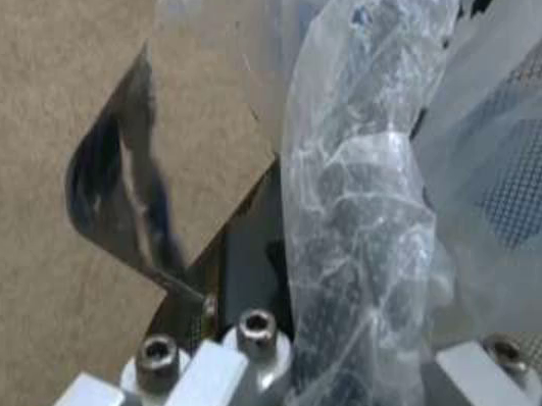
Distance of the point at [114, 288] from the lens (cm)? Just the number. 40.9
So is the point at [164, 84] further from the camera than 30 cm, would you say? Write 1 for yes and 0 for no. 1
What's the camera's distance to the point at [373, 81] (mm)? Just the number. 102
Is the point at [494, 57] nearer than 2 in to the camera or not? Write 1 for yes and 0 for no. 0
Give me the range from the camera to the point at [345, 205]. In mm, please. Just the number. 99
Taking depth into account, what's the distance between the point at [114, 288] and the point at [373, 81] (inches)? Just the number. 13.7
